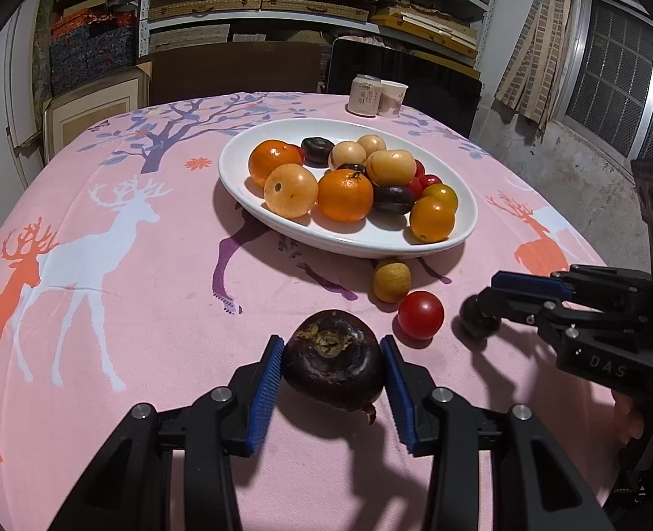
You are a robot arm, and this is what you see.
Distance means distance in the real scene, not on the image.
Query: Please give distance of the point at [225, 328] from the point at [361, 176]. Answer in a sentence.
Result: The actual distance between the point at [225, 328] and the point at [361, 176] is close to 0.149 meters.
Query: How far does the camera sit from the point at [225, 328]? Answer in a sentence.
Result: The distance between the lens and the point at [225, 328] is 0.150 meters.
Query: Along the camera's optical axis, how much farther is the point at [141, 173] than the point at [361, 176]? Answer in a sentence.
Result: Taking the point at [361, 176] as the reference, the point at [141, 173] is farther away by 0.048 meters.
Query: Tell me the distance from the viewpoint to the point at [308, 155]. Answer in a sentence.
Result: From where the picture was taken, the point at [308, 155] is about 0.282 meters away.
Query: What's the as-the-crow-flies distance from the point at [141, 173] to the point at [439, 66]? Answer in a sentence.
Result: The segment joining the point at [141, 173] and the point at [439, 66] has a length of 1.591 meters.
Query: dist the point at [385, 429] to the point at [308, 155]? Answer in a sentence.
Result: The point at [385, 429] and the point at [308, 155] sit about 0.264 meters from each other.
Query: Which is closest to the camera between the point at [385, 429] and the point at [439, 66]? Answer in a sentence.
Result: Between the point at [385, 429] and the point at [439, 66], the one more in the foreground is the point at [385, 429].
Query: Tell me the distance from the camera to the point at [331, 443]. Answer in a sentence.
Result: Looking through the camera, the point at [331, 443] is about 0.114 meters away.
